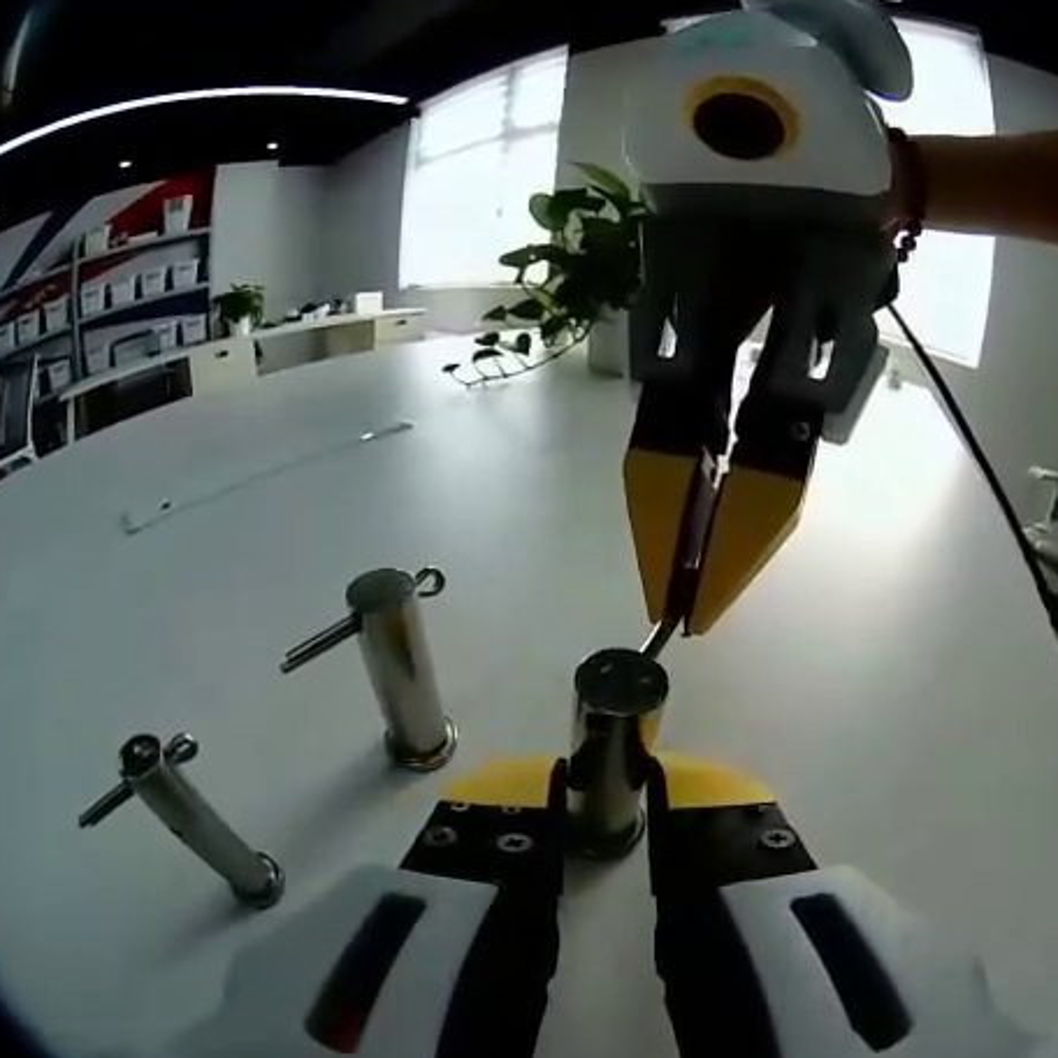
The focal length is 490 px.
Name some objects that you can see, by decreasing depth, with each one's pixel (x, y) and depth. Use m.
1. white desk: [339, 335]; 2.962 m
2. green potted plant: [240, 309]; 2.256 m
3. green potted plant: [578, 286]; 0.638 m

